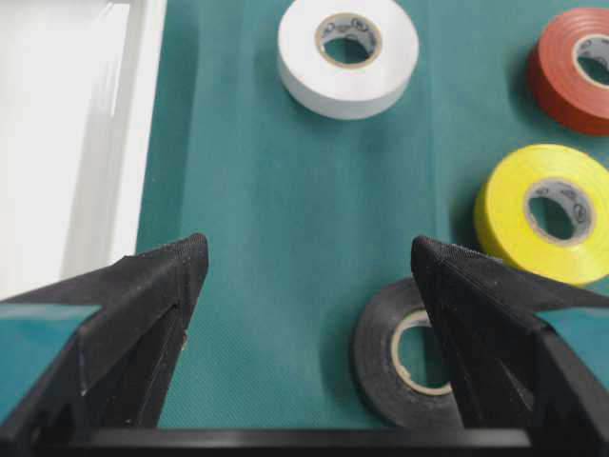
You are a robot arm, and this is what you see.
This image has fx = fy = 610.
From where this photo was taken, how far away is the black roll @ <404, 367> (cm)? Return JSON.
Answer: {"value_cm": 28.0}
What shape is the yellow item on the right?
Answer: It is a ring, round with a hole through the middle.
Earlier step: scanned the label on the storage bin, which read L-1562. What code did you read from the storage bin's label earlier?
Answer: L-1562
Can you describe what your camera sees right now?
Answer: Several rolls of tape in different colours lie on a dark green surface next to a white tray or box, with my two dark gripper fingers in the foreground.
Measure pixel <234, 124> to the black roll @ <404, 367>, straight line. [cm] Return JSON.
Answer: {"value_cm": 15.0}
Give me the range from the camera to pixel <311, 19>. [cm] Return JSON.
Answer: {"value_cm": 32.6}
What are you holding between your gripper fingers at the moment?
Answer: Nothing, the gripper is open.
